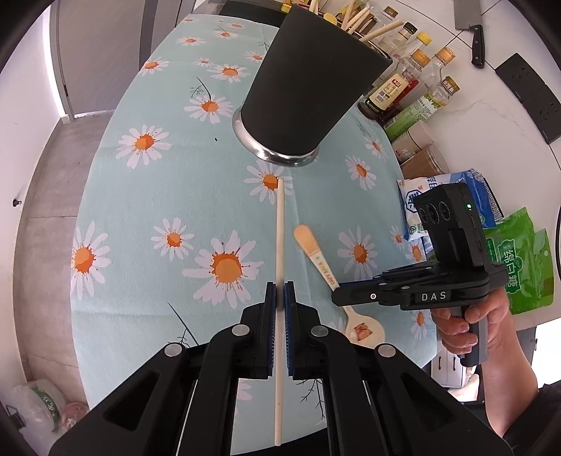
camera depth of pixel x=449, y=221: 14.5 centimetres.
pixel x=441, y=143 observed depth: 31.9 centimetres.
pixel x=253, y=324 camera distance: 8.6 centimetres.
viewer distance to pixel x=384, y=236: 27.7 centimetres.
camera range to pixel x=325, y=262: 20.8 centimetres.
